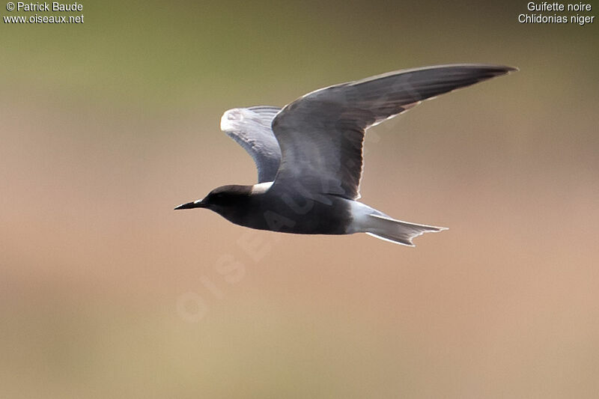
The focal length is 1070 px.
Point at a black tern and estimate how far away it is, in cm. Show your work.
Position in the image: (327, 154)
Endpoints: (174, 208), (510, 67)
Span in the image = √((510 - 174)² + (208 - 67)²) = 364 px
Physical span ≈ 32.0 cm
Depth = focal length × physical span / span in the image = 1070 × 32.0 / 364 = 94.1 cm
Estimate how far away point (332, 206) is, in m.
0.956
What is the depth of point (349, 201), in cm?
96.2
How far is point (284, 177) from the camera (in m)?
0.951
